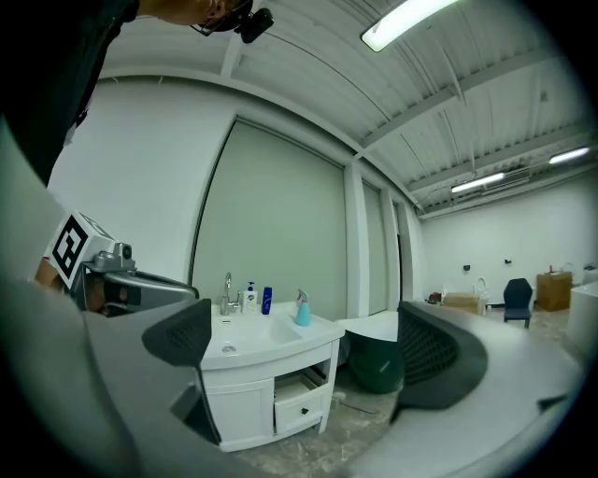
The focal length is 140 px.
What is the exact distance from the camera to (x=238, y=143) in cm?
115.8

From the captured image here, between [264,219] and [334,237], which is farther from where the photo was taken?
[334,237]

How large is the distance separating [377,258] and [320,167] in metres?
1.565

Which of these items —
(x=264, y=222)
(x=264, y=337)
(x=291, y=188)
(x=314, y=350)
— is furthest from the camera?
(x=291, y=188)

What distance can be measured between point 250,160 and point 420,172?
300.0 cm

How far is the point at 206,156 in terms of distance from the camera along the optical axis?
825 millimetres

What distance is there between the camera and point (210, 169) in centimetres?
91.5

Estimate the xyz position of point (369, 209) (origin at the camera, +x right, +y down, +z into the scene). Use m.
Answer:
(1.113, -0.439, 2.114)

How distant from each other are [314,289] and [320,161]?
1.551 m

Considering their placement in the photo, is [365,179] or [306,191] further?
[365,179]

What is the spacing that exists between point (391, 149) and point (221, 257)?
266.9cm

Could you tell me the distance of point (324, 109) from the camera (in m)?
1.352

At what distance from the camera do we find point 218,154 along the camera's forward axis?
1010 millimetres

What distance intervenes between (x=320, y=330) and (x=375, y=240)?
180.0cm

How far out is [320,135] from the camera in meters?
1.525

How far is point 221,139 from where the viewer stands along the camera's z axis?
0.943 meters

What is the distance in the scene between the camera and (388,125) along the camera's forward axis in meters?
1.356

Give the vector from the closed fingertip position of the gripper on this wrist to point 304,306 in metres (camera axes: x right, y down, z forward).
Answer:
(0.029, 0.333, 0.626)

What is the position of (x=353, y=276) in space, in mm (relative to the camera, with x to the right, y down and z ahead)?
(604, 453, 1508)

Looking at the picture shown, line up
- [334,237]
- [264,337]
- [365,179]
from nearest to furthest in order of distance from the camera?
1. [264,337]
2. [334,237]
3. [365,179]

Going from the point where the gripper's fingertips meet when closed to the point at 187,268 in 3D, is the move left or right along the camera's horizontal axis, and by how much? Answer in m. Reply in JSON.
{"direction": "left", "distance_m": 0.703}

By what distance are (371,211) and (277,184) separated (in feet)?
5.280

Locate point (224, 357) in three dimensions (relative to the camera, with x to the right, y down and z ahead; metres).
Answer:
(-0.238, 0.381, 0.334)

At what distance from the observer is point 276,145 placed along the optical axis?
1390 mm

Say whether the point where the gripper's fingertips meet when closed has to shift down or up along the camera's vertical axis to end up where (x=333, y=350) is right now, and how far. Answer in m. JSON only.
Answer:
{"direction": "down", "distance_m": 0.491}

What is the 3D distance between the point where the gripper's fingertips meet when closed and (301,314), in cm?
71.0
